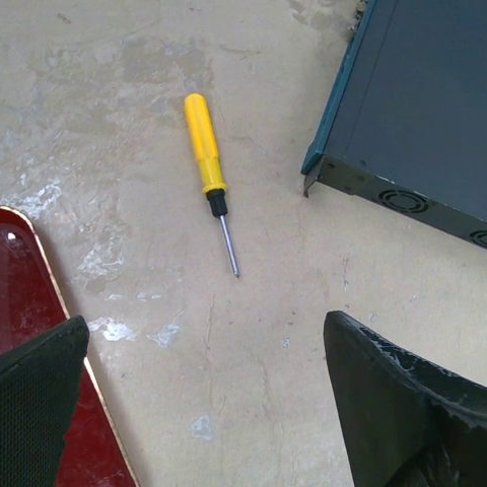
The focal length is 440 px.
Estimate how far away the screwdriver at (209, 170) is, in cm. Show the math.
Real size ≈ 14.4 cm
Edge pixels: (191, 95), (236, 276)
Apparent size = sqrt((236 - 191)^2 + (276 - 95)^2) = 187 px
Depth = focal length * real size / apparent size = 440 * 14.4 / 187 = 33.9 cm
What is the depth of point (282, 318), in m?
0.328
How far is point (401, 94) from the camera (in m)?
0.327
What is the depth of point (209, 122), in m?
0.335
